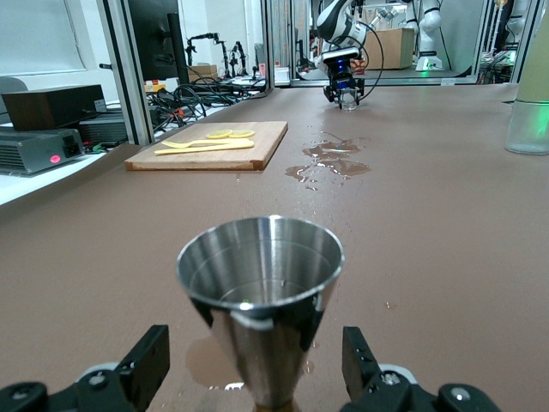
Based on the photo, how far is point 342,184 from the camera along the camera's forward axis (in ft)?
1.513

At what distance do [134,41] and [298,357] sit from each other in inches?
27.15

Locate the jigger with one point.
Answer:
[262, 305]

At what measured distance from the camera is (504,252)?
0.293 metres

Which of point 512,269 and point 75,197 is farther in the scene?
point 75,197

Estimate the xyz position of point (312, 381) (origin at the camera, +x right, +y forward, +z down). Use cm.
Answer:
(2.0, 18.7, 9.7)

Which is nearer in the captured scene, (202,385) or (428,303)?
(202,385)

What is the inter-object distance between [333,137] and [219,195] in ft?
1.158

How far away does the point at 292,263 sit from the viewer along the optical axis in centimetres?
11.3

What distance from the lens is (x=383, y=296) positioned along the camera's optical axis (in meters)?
0.248

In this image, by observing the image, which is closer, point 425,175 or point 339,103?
point 425,175

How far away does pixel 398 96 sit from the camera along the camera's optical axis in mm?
1281

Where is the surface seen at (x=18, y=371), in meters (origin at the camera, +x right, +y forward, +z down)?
(-0.158, 0.201, 0.098)

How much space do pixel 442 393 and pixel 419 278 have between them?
0.586ft

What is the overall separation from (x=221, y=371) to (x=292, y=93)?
58.70 inches

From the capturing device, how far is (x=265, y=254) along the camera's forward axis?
11.6cm

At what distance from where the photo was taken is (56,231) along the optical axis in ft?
1.209

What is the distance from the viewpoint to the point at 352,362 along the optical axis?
5.01 inches
